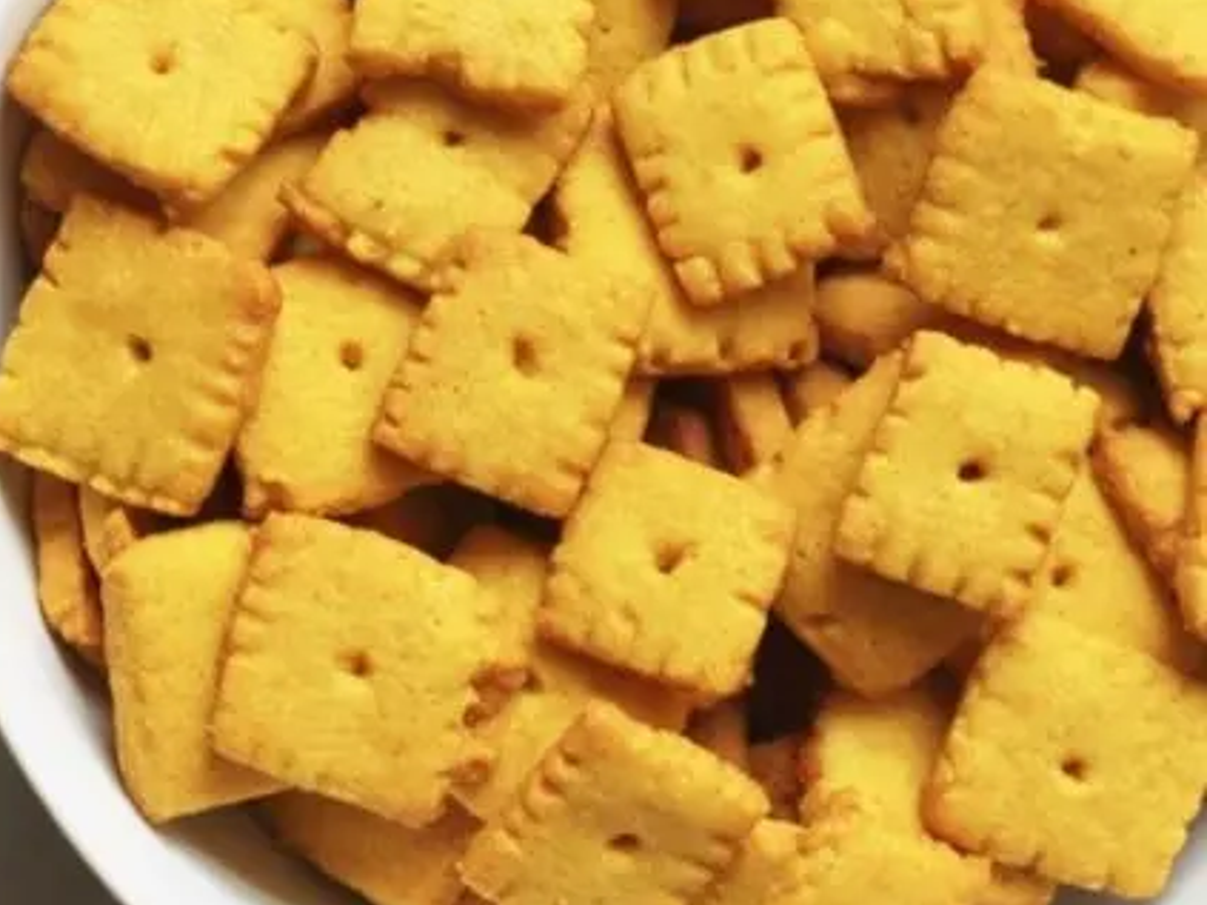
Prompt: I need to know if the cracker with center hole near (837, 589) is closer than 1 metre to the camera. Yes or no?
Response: Yes

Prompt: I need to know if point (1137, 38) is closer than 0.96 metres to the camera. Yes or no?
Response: Yes

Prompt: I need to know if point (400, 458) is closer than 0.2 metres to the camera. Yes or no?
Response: No

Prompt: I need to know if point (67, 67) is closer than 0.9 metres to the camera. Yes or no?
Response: Yes

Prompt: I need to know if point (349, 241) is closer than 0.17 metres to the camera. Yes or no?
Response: No

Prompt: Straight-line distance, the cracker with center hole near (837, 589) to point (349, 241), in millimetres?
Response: Around 60 millimetres, point to point.

